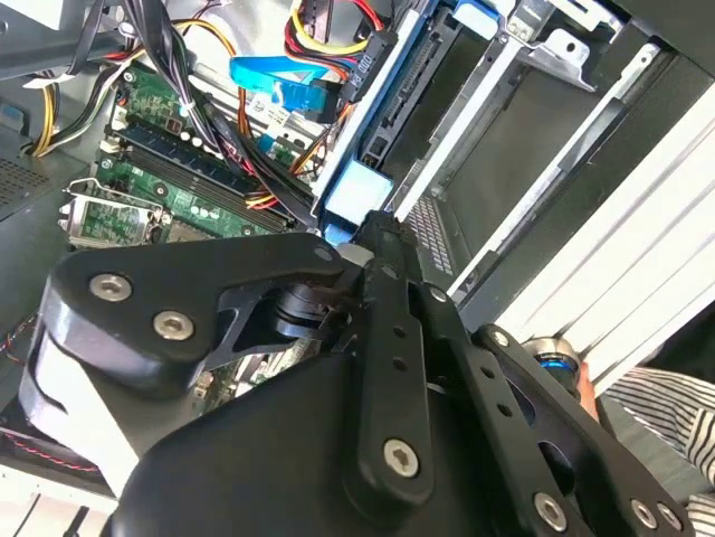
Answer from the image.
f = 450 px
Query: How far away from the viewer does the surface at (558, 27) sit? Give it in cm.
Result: Close to 16.5 cm.
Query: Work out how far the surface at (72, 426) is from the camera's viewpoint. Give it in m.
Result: The depth is 0.070 m.
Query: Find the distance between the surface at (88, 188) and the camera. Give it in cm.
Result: It's about 33.8 cm away.
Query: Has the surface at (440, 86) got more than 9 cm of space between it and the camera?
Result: yes
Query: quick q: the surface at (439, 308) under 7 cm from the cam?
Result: no
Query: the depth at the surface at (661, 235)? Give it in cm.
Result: I'd estimate 38.5 cm.
